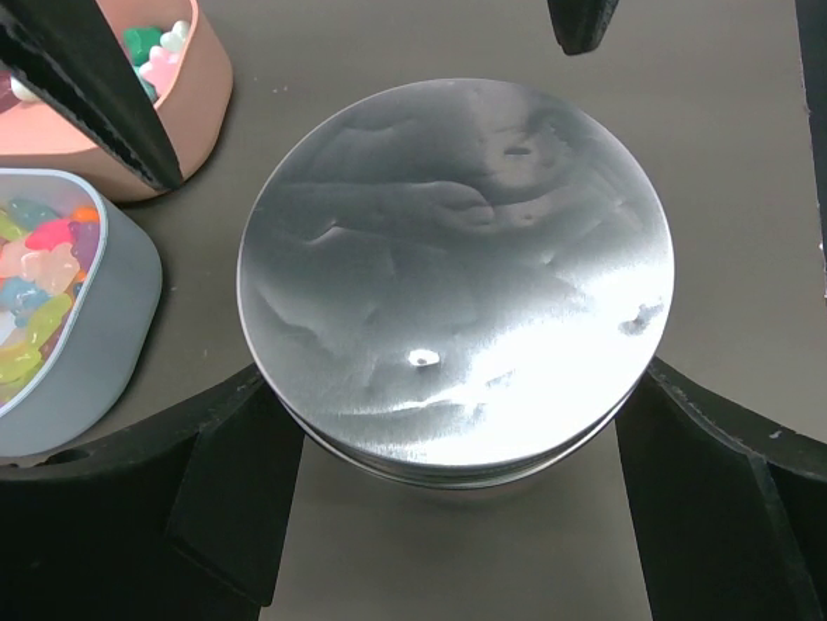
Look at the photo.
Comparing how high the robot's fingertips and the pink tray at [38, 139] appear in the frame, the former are lower.
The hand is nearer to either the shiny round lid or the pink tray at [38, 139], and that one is the shiny round lid.
